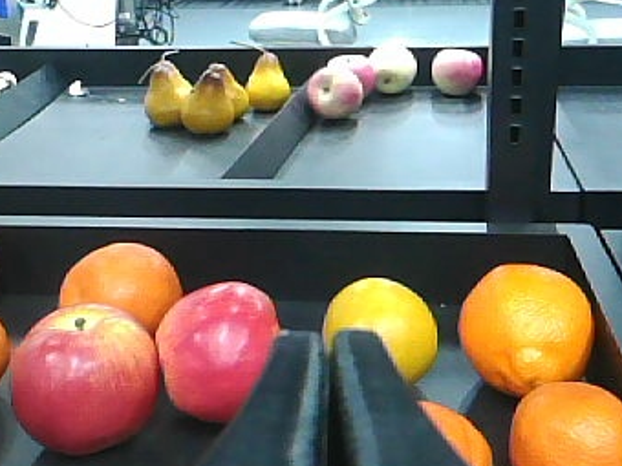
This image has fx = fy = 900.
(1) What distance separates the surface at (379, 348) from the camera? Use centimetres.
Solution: 11.2 cm
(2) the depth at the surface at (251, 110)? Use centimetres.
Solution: 139.1 cm
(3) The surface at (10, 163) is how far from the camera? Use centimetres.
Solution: 119.6 cm
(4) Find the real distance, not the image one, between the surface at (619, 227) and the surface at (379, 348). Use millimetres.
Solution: 788 mm
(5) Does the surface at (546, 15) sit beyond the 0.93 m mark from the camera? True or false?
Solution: False
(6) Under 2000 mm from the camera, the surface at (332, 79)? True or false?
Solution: True
